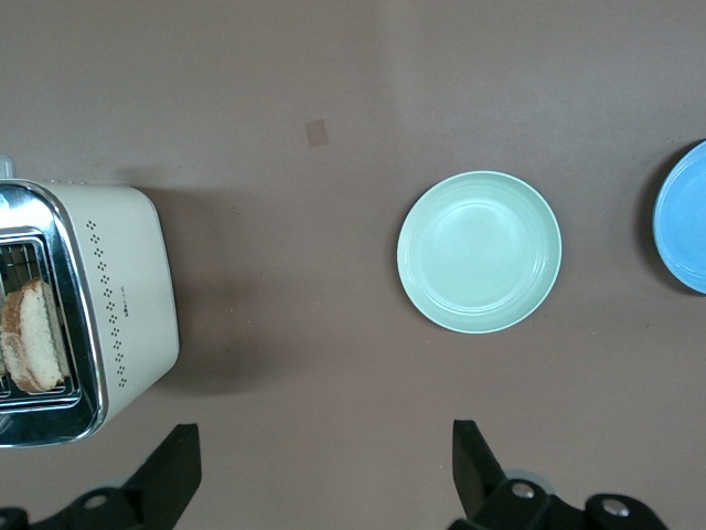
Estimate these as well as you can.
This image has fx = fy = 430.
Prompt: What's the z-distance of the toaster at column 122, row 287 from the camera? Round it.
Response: About 0.44 m.

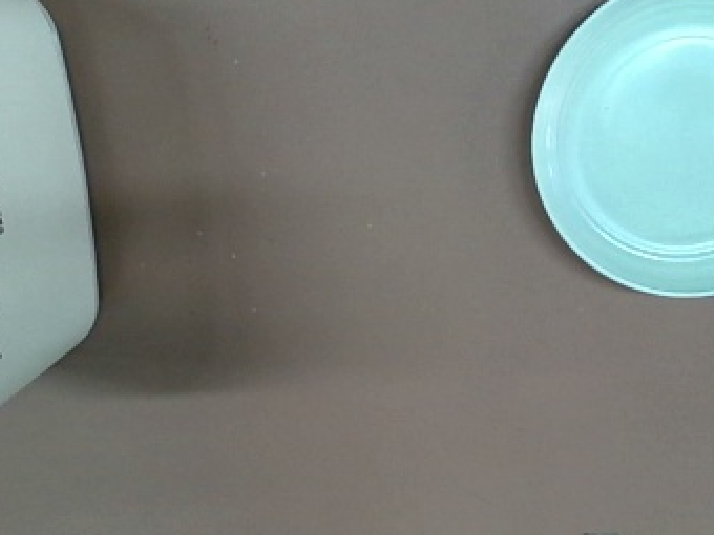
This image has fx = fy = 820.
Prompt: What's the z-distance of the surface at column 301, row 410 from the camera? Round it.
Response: About 0.58 m.

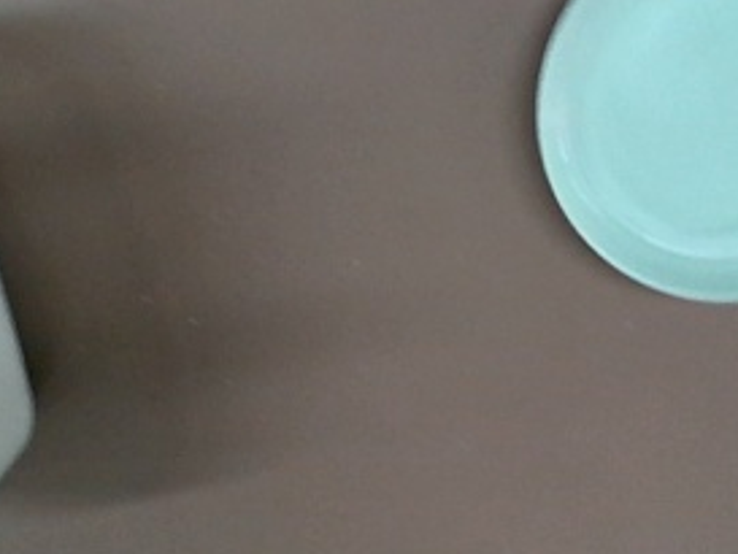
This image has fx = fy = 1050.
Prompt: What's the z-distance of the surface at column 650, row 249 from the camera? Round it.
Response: About 0.54 m.

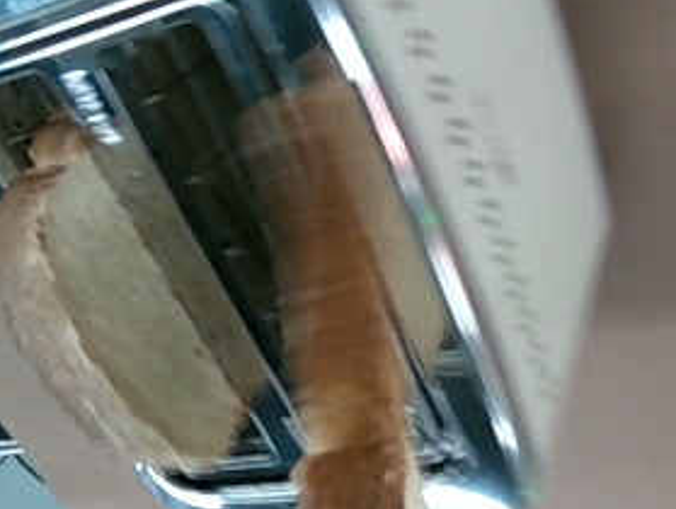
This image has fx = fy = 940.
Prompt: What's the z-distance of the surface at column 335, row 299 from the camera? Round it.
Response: About 0.14 m.

